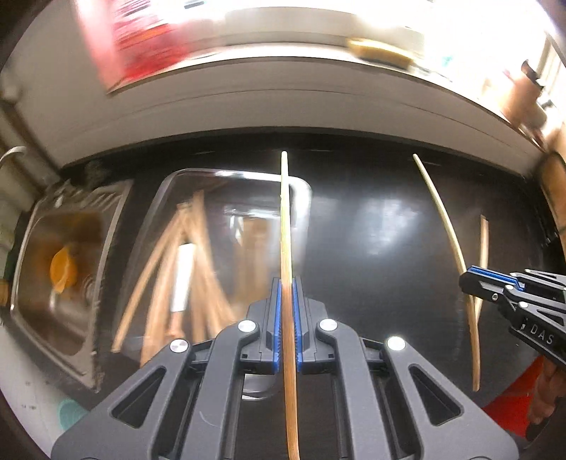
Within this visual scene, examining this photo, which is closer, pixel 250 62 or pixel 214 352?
pixel 214 352

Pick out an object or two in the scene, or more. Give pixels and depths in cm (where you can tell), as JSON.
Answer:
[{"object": "clear container", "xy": [166, 191]}, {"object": "bamboo chopstick", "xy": [285, 219], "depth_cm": 14.5}, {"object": "steel sink", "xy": [63, 275]}]

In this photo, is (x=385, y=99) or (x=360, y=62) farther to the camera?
(x=385, y=99)

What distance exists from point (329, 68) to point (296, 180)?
17.9 centimetres

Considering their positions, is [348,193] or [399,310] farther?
[348,193]

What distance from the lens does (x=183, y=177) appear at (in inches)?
11.74

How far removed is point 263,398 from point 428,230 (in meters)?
0.341

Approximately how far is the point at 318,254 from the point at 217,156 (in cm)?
25.4

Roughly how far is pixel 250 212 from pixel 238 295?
122 mm

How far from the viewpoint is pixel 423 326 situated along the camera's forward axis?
0.783 ft

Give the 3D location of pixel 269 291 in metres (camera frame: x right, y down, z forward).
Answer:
(-0.017, 0.073, 0.255)

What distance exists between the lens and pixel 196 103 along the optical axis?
297mm

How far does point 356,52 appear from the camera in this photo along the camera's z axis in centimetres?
23.8

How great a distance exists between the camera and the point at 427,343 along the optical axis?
8.93 inches

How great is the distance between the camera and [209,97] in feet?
0.955

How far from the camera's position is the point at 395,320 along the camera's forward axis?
24.6 centimetres

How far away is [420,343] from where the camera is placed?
0.228 m

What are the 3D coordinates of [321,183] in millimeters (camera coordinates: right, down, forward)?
(61, -76, 346)
